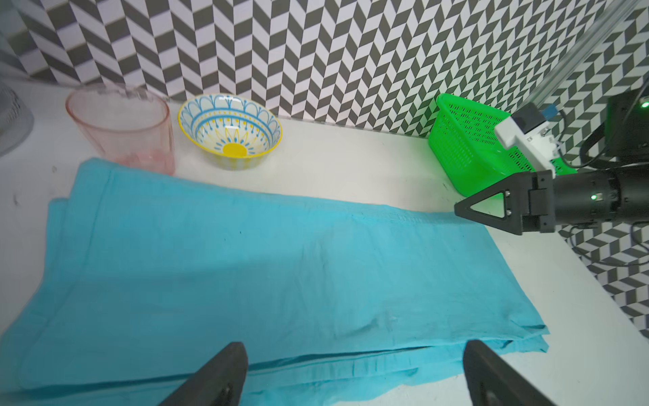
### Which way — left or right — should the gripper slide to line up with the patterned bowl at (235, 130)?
left

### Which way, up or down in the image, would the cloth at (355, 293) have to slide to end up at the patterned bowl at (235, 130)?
up

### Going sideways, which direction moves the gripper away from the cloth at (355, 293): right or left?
left

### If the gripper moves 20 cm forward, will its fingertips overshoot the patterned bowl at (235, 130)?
no

